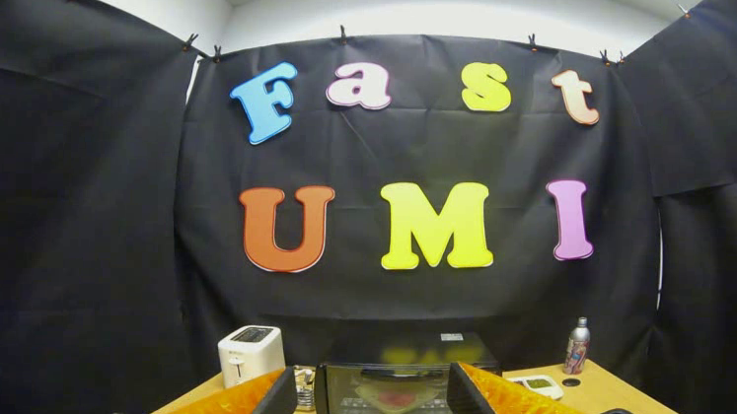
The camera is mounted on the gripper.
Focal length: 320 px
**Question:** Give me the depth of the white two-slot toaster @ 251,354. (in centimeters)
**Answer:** 58.5

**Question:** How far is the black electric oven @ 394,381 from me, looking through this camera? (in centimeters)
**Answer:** 45.9

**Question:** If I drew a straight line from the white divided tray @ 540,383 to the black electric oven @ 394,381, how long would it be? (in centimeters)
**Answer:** 39.4

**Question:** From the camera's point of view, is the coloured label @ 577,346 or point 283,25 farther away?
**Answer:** point 283,25

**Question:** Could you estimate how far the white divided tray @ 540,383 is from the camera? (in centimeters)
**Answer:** 54.8

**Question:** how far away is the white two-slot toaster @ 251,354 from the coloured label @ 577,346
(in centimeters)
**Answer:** 78.0

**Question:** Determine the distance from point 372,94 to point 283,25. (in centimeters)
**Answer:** 81.6

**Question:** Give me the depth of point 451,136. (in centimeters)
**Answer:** 96.6

